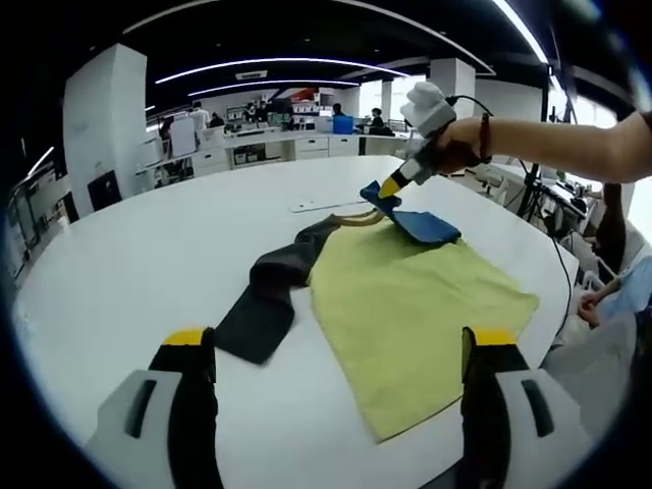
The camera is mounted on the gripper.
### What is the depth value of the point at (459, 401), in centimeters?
15.5

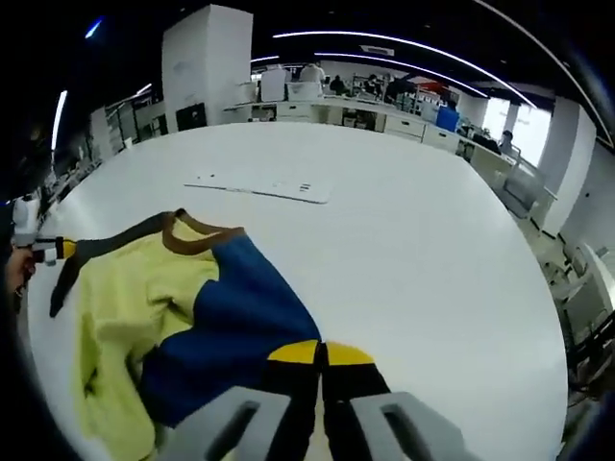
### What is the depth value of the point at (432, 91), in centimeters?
382.4

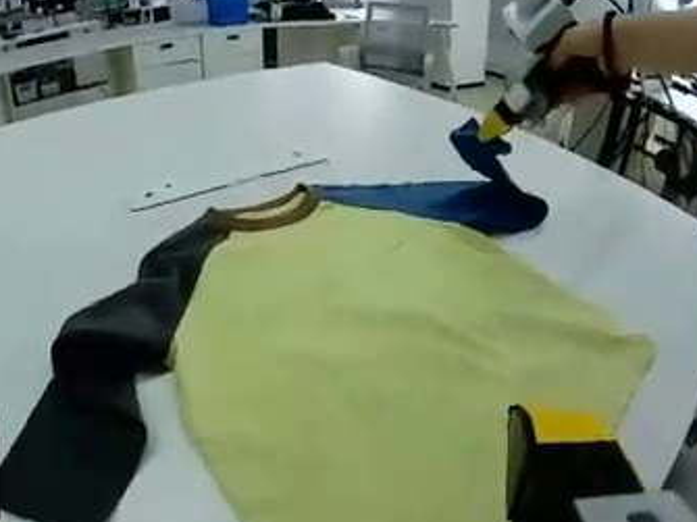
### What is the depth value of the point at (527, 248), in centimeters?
47.8

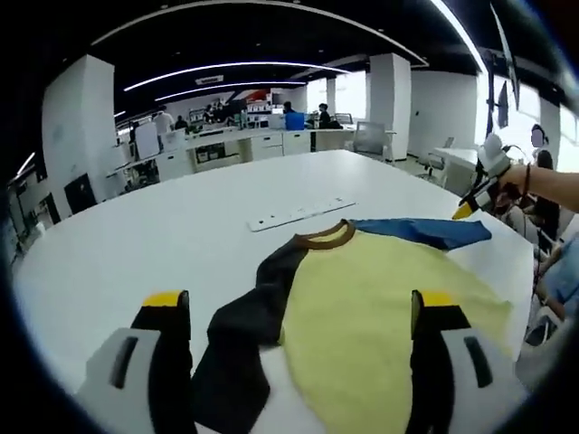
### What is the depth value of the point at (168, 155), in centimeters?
158.6

